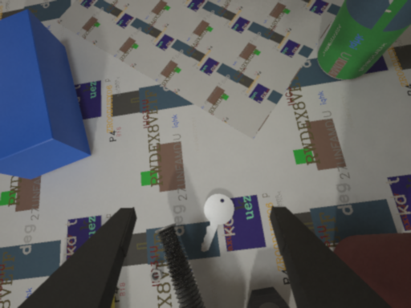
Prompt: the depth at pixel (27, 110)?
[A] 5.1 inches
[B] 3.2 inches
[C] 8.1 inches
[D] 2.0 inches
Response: C

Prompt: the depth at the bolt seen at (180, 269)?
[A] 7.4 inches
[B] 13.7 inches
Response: A

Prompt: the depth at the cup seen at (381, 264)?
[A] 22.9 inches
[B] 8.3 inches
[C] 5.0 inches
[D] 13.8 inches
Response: C

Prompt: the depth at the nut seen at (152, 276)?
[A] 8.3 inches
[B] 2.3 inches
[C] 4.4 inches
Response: A

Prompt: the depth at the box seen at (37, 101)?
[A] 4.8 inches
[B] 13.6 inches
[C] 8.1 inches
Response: C

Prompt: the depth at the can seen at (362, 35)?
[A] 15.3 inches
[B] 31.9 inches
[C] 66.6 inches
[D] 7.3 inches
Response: D

